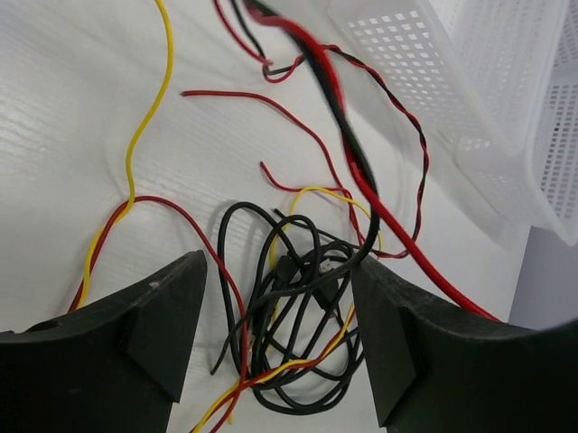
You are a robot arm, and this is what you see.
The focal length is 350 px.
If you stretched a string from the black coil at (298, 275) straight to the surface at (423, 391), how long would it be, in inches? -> Approx. 9.4 inches
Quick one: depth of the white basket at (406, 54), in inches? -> Approx. 11.4 inches
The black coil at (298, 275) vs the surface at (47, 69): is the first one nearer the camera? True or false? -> False
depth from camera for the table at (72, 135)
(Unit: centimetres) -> Approx. 20.3 centimetres
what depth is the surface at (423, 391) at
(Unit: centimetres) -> Approx. 7.1 centimetres
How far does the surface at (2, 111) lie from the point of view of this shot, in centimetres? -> Approx. 18.3 centimetres
